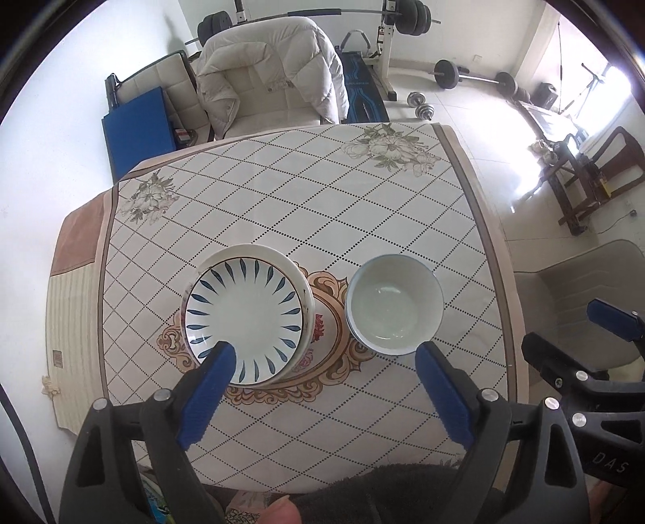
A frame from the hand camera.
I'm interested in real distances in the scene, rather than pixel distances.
range pixel <359, 70> to pixel <390, 170> = 1.512 m
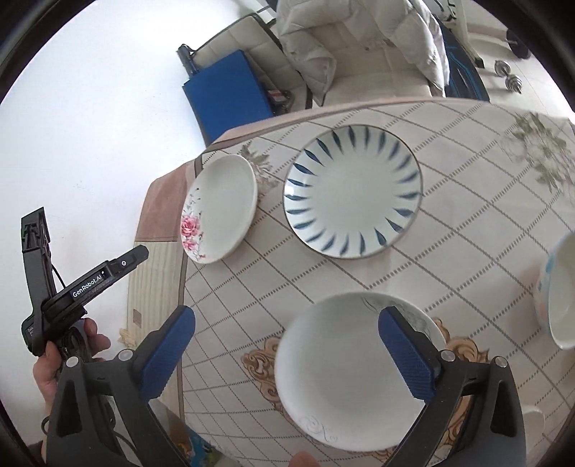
range pixel <322, 122> to pixel <156, 131> = 0.693 m
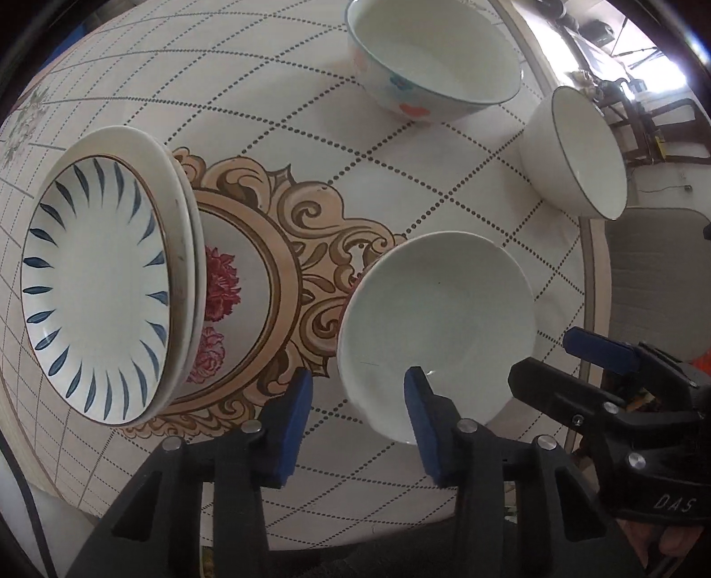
range pixel <285, 132> to pixel <335, 517> = 0.319 m
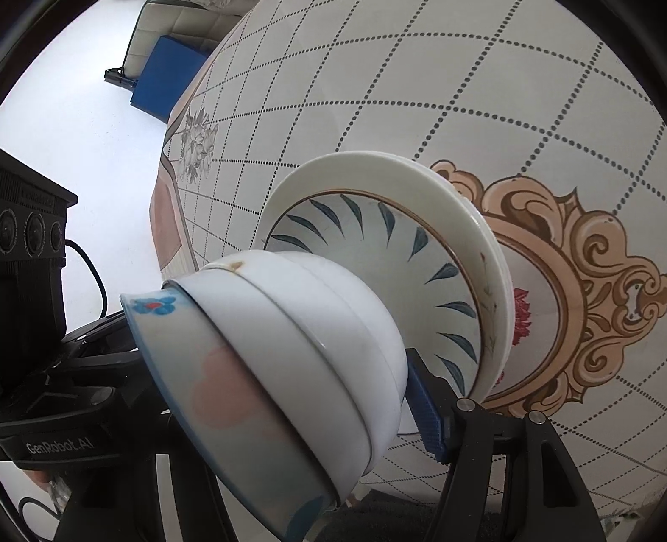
range pixel <475, 287> to pixel <341, 185> = 0.087 m
